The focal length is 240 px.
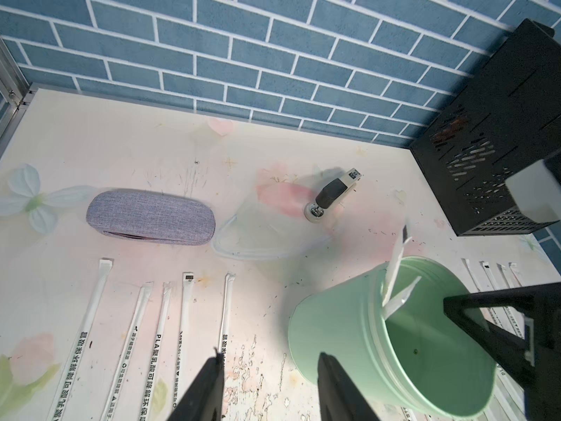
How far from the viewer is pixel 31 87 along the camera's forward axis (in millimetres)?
412

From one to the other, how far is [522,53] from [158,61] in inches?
25.28

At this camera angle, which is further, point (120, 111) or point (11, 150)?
point (120, 111)

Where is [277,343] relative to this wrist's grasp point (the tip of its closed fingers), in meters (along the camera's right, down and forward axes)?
(0.000, 0.112, 0.218)

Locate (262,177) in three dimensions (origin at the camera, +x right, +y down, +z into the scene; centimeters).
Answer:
(-3.5, -5.7, 45.1)

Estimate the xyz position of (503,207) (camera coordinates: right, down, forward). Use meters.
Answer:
(0.420, -0.005, 0.467)

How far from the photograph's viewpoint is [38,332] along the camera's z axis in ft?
0.786

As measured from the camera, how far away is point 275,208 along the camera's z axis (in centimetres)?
42.3

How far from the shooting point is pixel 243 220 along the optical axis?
0.390 metres

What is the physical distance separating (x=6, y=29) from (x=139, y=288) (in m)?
0.440

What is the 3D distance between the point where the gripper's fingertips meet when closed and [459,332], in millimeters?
178

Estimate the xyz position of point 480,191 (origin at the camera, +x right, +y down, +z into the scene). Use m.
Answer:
(0.405, -0.034, 0.503)

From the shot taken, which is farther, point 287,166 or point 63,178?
point 287,166

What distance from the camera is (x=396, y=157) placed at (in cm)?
62.5

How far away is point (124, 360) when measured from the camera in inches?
9.84

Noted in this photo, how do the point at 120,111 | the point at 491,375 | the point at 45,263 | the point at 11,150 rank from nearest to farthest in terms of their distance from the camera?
the point at 491,375 → the point at 45,263 → the point at 11,150 → the point at 120,111

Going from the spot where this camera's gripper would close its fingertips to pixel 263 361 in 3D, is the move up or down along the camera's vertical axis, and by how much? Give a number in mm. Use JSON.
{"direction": "down", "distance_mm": 126}

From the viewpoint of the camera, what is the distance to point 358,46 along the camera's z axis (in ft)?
1.530

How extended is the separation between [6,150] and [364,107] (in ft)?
2.158

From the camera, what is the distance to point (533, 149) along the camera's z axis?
1.417 ft

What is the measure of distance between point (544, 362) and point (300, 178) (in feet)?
1.273

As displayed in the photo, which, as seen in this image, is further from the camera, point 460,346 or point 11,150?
point 11,150

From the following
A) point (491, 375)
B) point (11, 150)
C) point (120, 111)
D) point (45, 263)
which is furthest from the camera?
point (120, 111)

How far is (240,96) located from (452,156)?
1.591 ft

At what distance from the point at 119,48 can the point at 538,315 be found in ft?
1.959

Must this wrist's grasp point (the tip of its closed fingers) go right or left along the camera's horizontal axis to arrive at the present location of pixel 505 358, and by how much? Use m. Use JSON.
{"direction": "right", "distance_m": 0.151}

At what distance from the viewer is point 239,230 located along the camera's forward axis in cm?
37.9
